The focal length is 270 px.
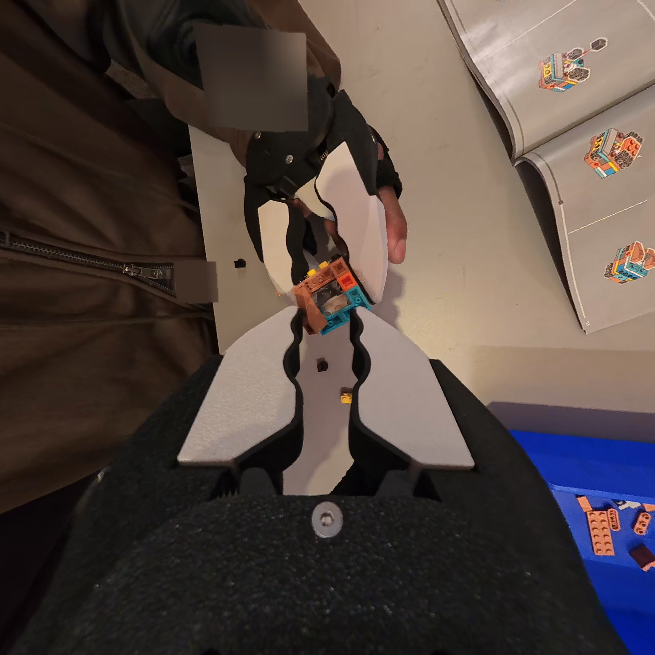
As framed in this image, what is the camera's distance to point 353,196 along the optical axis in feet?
0.495

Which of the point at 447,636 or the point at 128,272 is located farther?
the point at 128,272

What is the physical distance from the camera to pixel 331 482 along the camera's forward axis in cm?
34.5

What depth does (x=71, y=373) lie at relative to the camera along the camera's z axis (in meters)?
0.222

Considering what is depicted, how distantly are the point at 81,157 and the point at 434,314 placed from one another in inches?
13.77

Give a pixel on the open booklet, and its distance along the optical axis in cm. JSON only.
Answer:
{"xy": [553, 148], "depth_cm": 22.2}

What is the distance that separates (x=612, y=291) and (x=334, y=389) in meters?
0.280

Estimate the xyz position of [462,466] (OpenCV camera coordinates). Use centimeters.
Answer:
(3.1, 3.2, 6.3)

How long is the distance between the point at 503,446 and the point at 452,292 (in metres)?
0.238

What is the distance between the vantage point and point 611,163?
0.691 feet

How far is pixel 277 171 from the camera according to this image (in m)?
0.179

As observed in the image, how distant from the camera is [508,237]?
0.859ft

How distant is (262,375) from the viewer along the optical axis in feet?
0.283

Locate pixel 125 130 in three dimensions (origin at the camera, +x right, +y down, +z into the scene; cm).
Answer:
(-20.3, -19.8, 27.7)

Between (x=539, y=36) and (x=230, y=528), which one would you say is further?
(x=539, y=36)

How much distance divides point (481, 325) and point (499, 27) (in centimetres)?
25.7

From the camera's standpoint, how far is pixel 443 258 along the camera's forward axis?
0.278 meters

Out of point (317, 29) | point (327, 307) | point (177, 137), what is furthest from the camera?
point (177, 137)
